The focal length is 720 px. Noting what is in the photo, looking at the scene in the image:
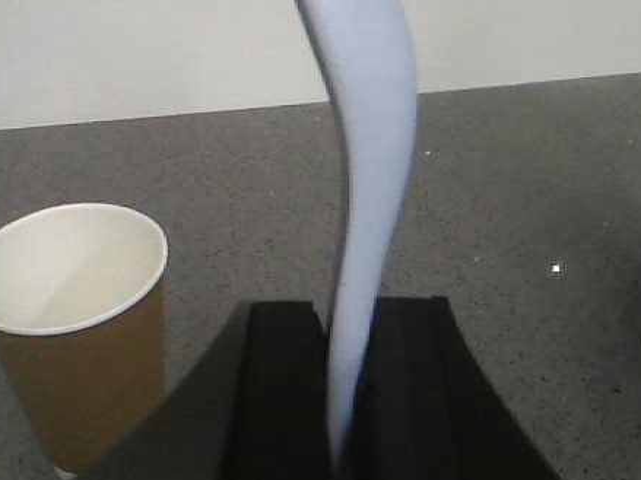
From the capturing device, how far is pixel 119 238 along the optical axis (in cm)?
37.1

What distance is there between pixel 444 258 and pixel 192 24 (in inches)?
12.74

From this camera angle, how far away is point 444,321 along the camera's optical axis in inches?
4.37

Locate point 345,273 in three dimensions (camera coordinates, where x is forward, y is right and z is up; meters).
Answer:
(0.099, 0.003, -0.005)

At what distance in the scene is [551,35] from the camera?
0.751 m

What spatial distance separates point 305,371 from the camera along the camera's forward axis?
10.1 centimetres

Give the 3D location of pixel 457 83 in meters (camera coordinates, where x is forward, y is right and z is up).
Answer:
(0.762, 0.148, 0.168)

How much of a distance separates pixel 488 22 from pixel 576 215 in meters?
0.250

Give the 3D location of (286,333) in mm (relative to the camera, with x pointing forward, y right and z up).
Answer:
(109, -5, -14)

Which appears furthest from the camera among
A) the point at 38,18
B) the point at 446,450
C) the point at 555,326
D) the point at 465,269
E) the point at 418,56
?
the point at 418,56

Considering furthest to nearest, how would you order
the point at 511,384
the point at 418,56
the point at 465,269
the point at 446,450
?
the point at 418,56 → the point at 465,269 → the point at 511,384 → the point at 446,450

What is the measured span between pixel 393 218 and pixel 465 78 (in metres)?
0.698

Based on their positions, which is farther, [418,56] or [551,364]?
[418,56]

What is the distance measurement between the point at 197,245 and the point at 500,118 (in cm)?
34.2

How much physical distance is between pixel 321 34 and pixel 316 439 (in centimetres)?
4.9

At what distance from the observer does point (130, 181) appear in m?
0.615

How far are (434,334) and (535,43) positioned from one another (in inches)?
28.19

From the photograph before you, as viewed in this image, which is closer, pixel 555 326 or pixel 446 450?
pixel 446 450

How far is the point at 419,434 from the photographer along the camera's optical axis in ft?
0.292

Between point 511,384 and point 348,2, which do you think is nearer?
point 348,2

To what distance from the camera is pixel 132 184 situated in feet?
2.005

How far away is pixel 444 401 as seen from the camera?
94 mm

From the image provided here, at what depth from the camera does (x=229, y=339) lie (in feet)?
0.344
